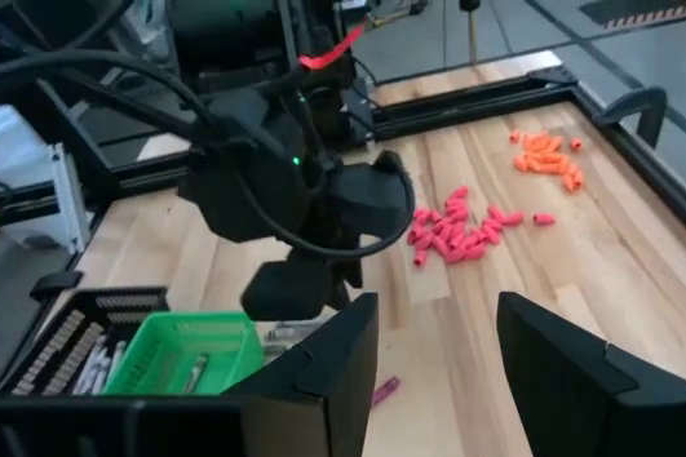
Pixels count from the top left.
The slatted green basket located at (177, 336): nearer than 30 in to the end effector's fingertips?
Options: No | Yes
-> Yes
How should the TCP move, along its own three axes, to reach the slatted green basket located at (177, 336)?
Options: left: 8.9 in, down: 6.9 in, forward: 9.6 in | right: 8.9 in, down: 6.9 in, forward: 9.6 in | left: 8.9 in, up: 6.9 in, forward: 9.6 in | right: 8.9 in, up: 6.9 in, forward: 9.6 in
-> left: 8.9 in, down: 6.9 in, forward: 9.6 in
